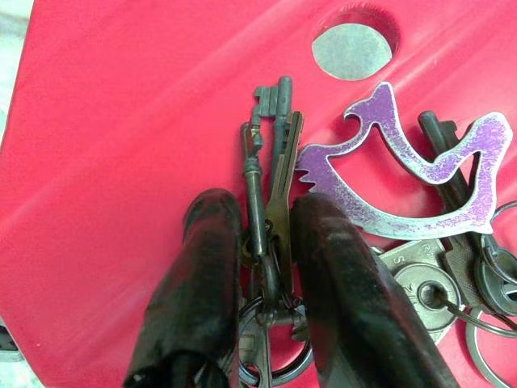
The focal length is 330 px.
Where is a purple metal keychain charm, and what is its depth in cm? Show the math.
Position in the image: (489, 137)
Endpoints: (332, 145), (494, 188)
Span in the image = sqrt((494 - 332)^2 + (188 - 145)^2) = 168 px
Actual span ≈ 4.8 cm
Depth = focal length * actual span / span in the image = 330 * 4.8 / 168 = 9.4 cm
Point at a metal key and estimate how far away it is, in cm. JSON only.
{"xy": [277, 209], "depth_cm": 9.9}
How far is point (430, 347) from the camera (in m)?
0.057
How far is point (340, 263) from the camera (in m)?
0.062
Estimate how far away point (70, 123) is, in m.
0.119
